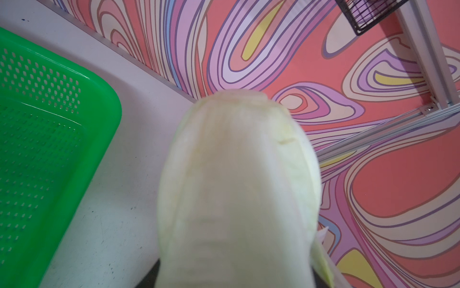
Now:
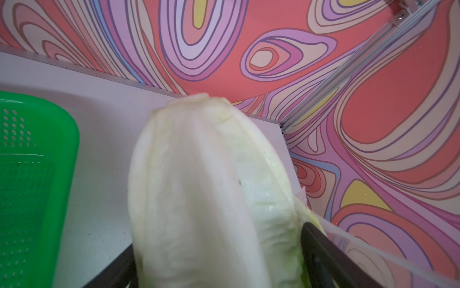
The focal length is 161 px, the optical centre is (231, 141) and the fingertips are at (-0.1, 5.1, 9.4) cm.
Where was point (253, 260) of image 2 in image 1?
out of view
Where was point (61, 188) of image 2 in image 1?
[92, 162]
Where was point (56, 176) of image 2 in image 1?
[92, 150]
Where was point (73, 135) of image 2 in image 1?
[116, 118]
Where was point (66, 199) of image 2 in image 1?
[93, 173]
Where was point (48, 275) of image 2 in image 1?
[57, 241]
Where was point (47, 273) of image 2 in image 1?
[56, 238]
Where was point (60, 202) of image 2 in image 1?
[88, 175]
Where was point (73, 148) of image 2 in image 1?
[113, 130]
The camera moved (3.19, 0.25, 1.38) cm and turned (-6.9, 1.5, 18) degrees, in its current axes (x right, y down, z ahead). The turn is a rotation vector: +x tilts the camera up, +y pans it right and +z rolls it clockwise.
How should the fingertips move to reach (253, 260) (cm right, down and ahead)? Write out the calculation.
Same point in image 1: out of view, so can't triangulate
Estimated depth ≈ 6.5 cm
Right of the camera ≈ 0.9 cm
Down from the camera ≈ 4.5 cm
From the fingertips = (right, down, depth) − fingertips = (0.9, 4.5, 6.5) − (-0.1, 5.1, 9.4) = (1.0, -0.6, -2.9) cm
Between the fingers? no
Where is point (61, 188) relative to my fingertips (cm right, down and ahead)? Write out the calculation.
Same point in image 1: (92, 162)
Lens distortion: small
With the camera's turn undone = (92, 162) rotated by (6.9, -1.5, -18) degrees = (98, 185)
Parallax in x = 98 − 61 = 37 px
Pixels from centre = 98 − 231 = -133 px
Depth = (focal length × move right − pixels from centre × move ahead) / parallax = (161 × 3.19 − (-133) × 1.38) / 37 = (513.59 − (-183.54)) / 37 = 697.13 / 37 = 18.8 cm
Right of the camera ≈ -20.0 cm
Down from the camera ≈ 5.2 cm
From the fingertips = (right, down, depth) − fingertips = (-20.0, 5.2, 18.8) − (-0.1, 5.1, 9.4) = (-19.9, 0.1, 9.4) cm
Between the fingers? no
